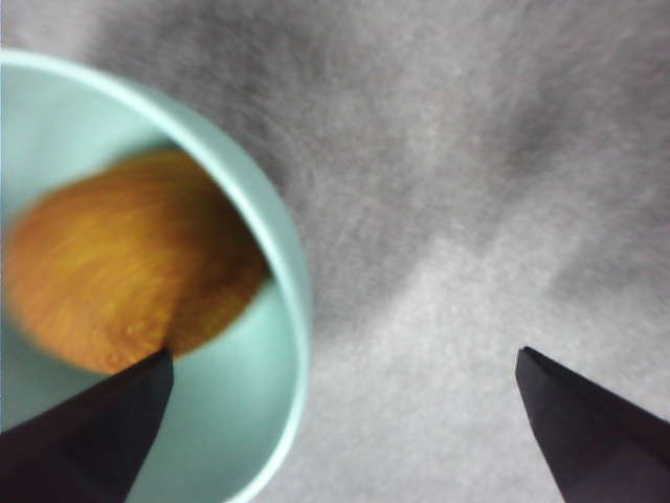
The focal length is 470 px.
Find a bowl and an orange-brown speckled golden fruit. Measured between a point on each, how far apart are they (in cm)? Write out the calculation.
Bowl: at (75, 119), depth ≈ 11.8 cm
Orange-brown speckled golden fruit: at (136, 261), depth ≈ 11.0 cm
Gap in the image plane ≈ 3.9 cm
Depth gap = 11.8 - 11.0 = 0.8 cm
Total distance = √(gap in the image plane² + depth gap²) = √(3.9² + 0.8²) = 4.0 cm
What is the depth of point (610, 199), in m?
0.129
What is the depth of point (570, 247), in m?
0.136
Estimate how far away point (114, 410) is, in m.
0.097
